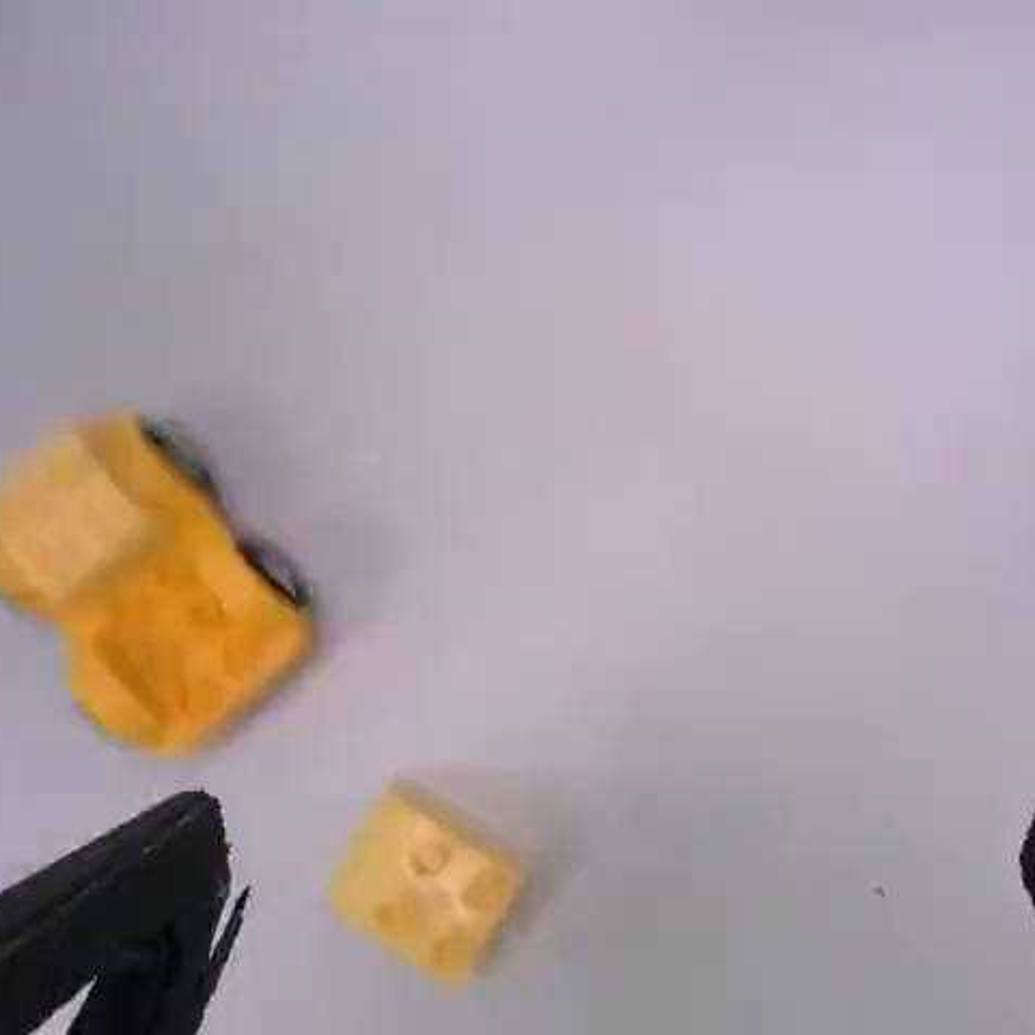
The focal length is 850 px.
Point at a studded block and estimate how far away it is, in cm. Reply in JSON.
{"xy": [425, 880], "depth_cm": 21.7}
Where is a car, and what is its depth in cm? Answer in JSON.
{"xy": [173, 615], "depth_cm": 23.0}
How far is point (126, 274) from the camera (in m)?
0.278
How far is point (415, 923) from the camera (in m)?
0.215
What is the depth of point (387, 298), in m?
0.276
